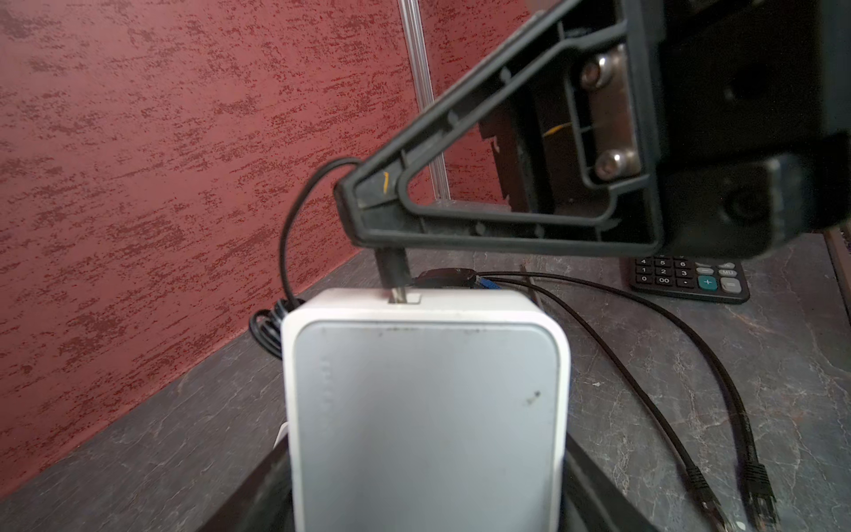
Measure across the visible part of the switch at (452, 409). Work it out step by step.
Real size ≈ 6.9 cm
Opposite edges: (286, 409), (567, 409)
Apparent size = 567 - 286 = 281 px
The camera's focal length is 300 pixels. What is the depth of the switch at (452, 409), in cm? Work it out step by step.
Distance = focal length * real size / apparent size = 300 * 6.9 / 281 = 7.4 cm
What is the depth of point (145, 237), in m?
0.436
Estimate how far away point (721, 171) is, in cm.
6.5
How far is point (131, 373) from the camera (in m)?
0.456
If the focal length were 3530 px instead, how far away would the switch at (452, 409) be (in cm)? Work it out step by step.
Distance = focal length * real size / apparent size = 3530 * 6.9 / 281 = 86.7 cm
